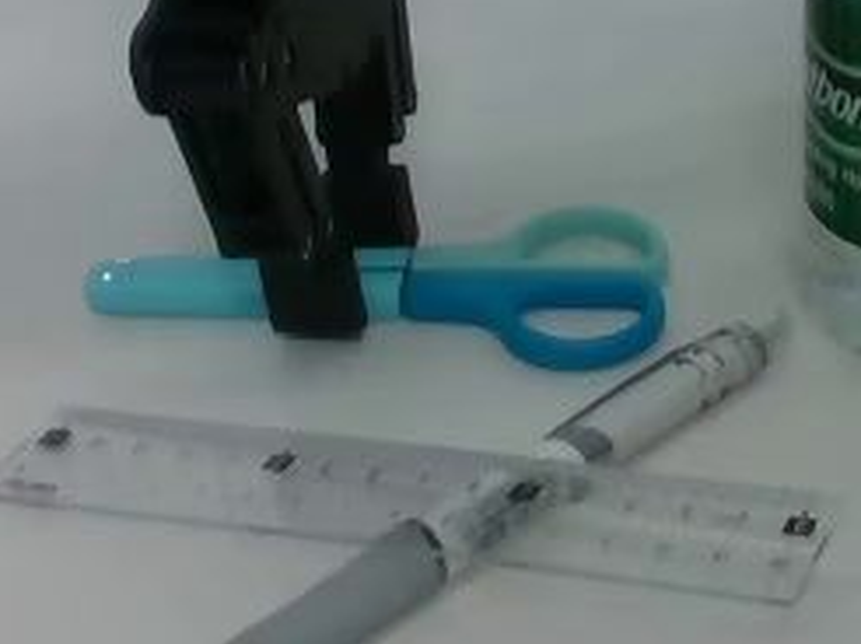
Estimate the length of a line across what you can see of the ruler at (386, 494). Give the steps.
True span ≈ 15.5 cm
Edge pixels: (21, 447), (819, 551)
Span in pixels = √((819 - 21)² + (551 - 447)²) = 805 px
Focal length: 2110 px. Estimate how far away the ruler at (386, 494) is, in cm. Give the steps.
Distance = focal length × true span / span in pixels = 2110 × 15.5 / 805 = 40.6 cm
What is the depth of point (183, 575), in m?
0.38
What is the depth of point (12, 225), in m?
0.48
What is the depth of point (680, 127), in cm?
50.9
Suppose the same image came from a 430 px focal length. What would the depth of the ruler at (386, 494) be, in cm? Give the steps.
Distance = focal length × true span / span in pixels = 430 × 15.5 / 805 = 8.3 cm
